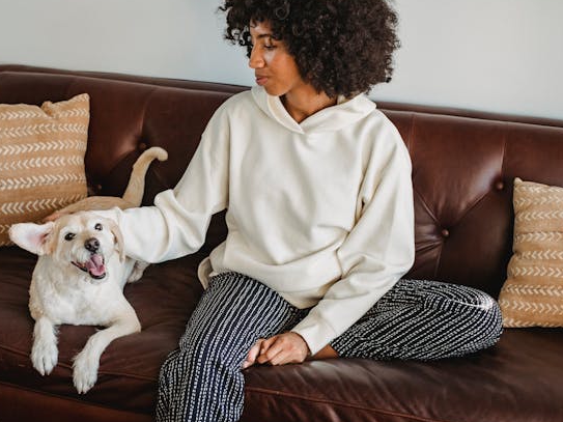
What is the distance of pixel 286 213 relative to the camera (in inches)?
78.3

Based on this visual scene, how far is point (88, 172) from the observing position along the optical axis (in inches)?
95.5

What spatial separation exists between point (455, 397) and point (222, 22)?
1.46 metres

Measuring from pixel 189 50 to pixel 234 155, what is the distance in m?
0.79

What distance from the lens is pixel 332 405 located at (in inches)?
67.6

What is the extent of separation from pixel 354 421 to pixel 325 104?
2.48ft

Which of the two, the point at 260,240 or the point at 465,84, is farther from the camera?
the point at 465,84

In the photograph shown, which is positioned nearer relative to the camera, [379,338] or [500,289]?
[379,338]

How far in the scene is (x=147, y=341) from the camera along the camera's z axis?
1832 millimetres

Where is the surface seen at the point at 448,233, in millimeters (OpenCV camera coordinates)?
(457, 63, 2284)

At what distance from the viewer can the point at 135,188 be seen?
2.32m

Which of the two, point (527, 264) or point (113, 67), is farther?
point (113, 67)

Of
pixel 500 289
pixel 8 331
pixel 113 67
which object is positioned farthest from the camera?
pixel 113 67

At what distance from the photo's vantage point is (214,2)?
2.62m

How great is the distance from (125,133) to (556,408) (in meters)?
1.40

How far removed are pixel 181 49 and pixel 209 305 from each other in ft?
3.58

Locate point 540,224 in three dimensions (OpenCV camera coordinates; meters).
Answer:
(0.65, 0.03, 2.11)

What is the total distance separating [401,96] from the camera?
2599 millimetres

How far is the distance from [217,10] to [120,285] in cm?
101

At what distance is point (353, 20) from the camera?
1.93 m

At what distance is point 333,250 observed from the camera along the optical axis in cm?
197

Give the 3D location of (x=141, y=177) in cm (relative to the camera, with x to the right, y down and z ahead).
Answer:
(-40, -9, 232)

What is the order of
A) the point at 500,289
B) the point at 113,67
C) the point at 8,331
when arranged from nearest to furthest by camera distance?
the point at 8,331 → the point at 500,289 → the point at 113,67
